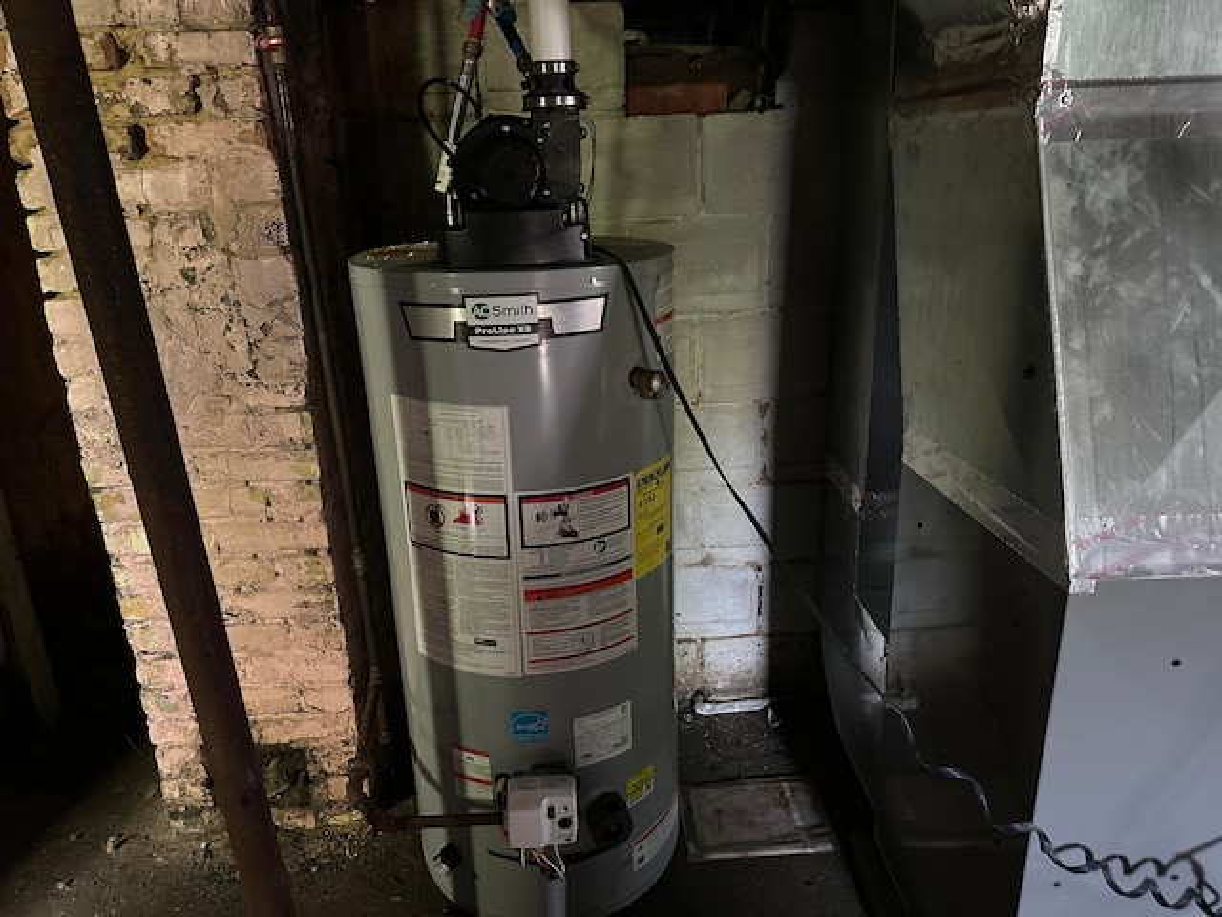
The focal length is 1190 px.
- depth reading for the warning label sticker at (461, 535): 6.4 ft
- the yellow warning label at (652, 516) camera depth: 6.7 ft
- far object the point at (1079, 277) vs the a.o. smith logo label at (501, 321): the a.o. smith logo label at (501, 321)
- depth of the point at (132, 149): 6.6 ft
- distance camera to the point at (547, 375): 6.1 ft
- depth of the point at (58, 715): 9.4 ft
